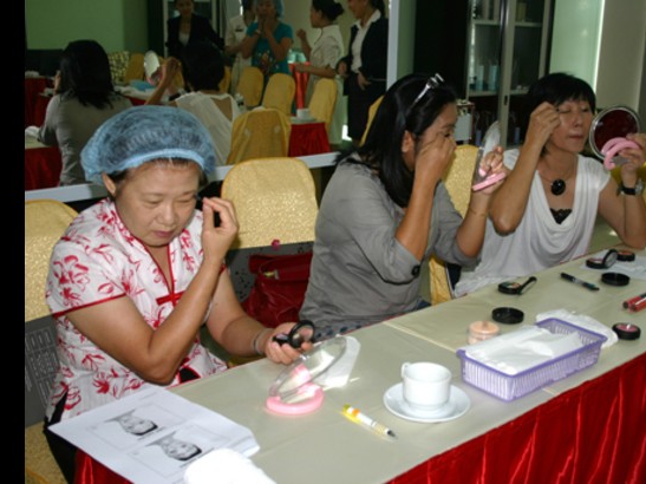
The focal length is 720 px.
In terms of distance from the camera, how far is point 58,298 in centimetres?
139

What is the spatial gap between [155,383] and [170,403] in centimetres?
32

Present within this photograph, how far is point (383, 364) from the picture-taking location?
4.45 feet

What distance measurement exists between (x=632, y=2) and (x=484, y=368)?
214 inches

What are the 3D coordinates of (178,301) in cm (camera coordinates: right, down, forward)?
(-29, 12, 144)

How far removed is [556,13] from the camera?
5.70m

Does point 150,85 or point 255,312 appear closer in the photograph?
point 255,312

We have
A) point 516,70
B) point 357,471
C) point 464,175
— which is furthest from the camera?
point 516,70

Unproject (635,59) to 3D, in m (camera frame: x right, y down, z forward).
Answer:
(2.58, -1.50, 5.81)

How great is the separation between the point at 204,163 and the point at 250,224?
2.54ft

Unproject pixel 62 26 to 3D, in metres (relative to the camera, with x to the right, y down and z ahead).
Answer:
(-1.01, -0.84, 2.82)

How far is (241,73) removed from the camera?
3.68 metres

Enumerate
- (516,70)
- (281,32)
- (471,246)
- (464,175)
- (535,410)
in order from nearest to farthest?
1. (535,410)
2. (471,246)
3. (464,175)
4. (281,32)
5. (516,70)

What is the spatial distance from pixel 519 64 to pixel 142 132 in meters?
4.89

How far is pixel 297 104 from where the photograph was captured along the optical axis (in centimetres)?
412

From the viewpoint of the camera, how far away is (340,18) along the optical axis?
163 inches

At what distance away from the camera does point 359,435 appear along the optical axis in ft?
3.61

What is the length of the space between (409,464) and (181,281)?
2.42 feet

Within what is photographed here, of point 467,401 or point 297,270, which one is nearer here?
point 467,401

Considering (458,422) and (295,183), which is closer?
(458,422)

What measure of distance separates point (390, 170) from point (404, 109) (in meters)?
0.16

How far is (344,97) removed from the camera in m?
4.32

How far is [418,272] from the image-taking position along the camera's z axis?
188 cm
